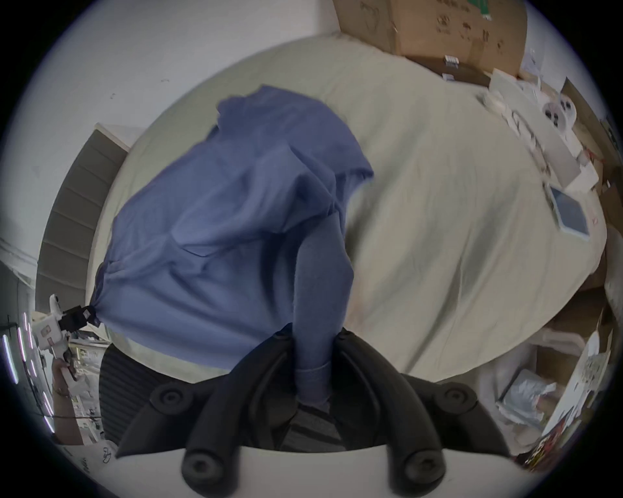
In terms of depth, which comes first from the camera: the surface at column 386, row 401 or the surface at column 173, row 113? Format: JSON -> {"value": "surface at column 386, row 401"}
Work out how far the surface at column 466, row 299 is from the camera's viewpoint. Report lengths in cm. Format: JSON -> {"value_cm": 11.2}
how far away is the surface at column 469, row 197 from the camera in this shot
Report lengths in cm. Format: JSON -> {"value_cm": 13.3}
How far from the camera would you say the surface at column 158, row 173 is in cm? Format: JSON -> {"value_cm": 30.2}
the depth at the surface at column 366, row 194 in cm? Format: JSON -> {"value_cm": 16.2}
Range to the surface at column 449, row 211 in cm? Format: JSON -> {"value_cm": 13.6}
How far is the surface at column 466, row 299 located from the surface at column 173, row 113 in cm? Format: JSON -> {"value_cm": 99.3}
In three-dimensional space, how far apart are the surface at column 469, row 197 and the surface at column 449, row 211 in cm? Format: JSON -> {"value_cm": 3.3}
